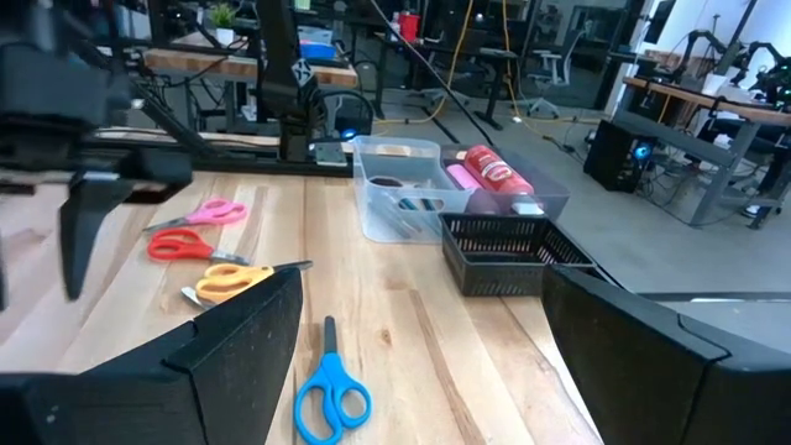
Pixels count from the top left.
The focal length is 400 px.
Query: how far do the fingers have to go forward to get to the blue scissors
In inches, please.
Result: 6.1 inches
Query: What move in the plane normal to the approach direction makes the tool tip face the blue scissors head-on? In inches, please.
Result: 2.4 inches to the left, 6.8 inches down
